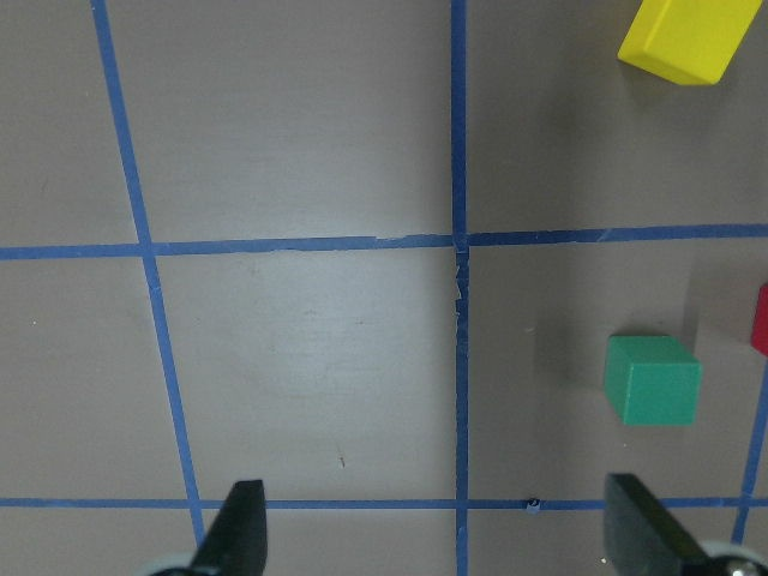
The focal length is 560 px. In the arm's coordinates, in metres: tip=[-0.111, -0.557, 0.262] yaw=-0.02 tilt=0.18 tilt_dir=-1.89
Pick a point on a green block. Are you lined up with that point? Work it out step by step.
Green block: pixel (652, 372)
Where the gripper would land: (424, 265)
Gap right in the picture ≈ 0.157 m
Gap up in the picture ≈ -0.066 m
Picture right, in the arm's axes = (cos(yaw), sin(yaw)) = (cos(-0.02), sin(-0.02)) = (1.000, -0.020)
Picture up, in the arm's axes = (-sin(yaw), cos(yaw)) = (0.020, 1.000)
Move = gap right × picture right + gap up × picture up = 0.157 × (1.000, -0.020) + (-0.066) × (0.020, 1.000) = (0.156, -0.069) m
New position = tip + move = (-0.111, -0.557) + (0.156, -0.069) = (0.045, -0.626) m
Length of the move = √(0.156² + (-0.069)²) = 0.171 m
Lined up (within 0.02 m)? 0.171 ≥ 0.02, so no
